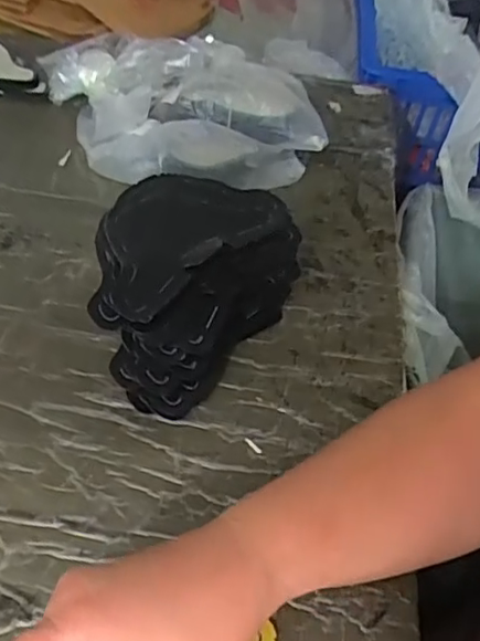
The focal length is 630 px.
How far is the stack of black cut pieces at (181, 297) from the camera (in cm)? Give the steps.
Opposite edges: (178, 174), (178, 420)
True span ≈ 18.2 cm
Span in pixels = 420 − 174 = 246 px
Depth = focal length × true span / span in pixels = 630 × 18.2 / 246 = 46.6 cm
